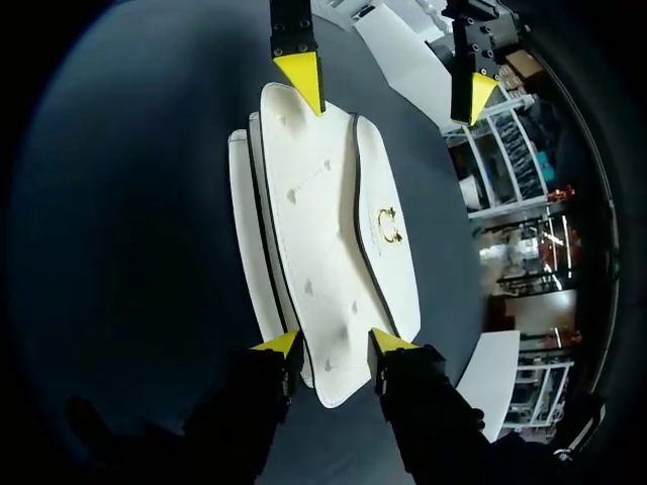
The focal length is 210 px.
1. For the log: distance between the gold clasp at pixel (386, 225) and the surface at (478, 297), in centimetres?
Close to 59.5 cm.
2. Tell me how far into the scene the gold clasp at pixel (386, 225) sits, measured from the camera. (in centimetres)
About 15.4 cm from the camera.
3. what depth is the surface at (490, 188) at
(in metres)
1.919 m.
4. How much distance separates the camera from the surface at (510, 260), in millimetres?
The surface at (510, 260) sits about 2430 mm away.
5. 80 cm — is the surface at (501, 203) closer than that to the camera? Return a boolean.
false
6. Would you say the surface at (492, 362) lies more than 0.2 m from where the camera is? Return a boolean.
true
